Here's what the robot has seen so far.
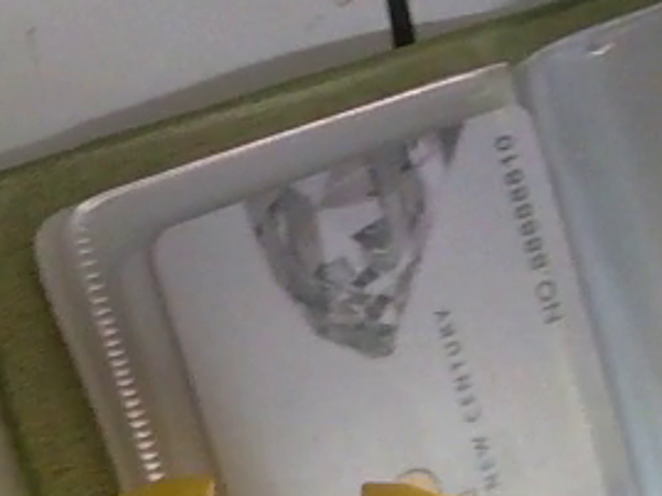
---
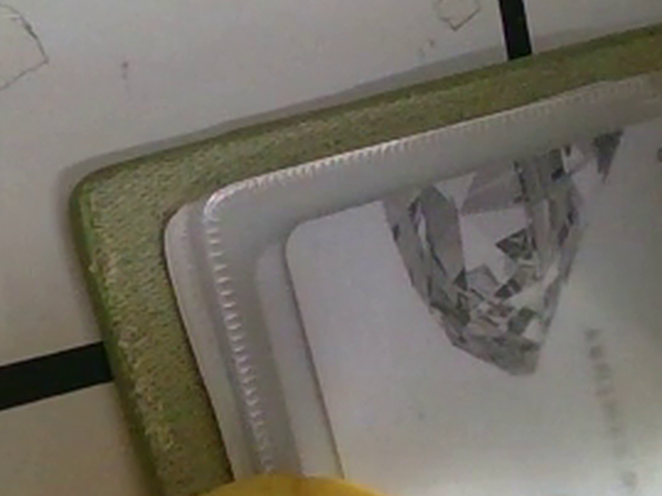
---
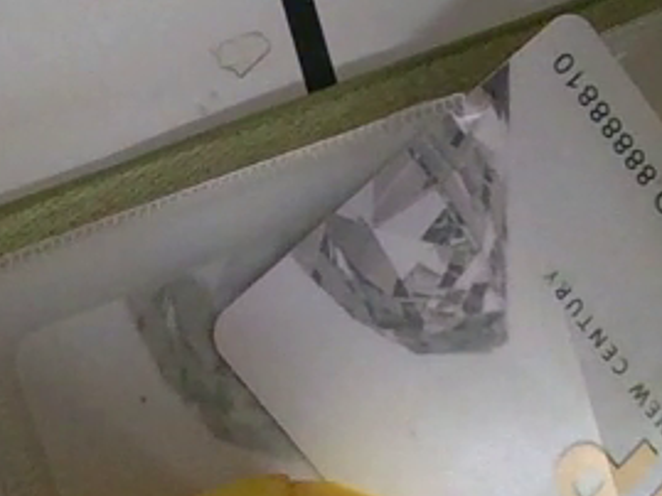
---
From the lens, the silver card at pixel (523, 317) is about 107 millimeters away.
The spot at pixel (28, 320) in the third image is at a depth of 92 millimeters.
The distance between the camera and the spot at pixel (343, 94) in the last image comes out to 107 millimeters.
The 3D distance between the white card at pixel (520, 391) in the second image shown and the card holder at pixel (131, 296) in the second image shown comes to 43 millimeters.
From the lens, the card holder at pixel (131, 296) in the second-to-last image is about 93 millimeters away.
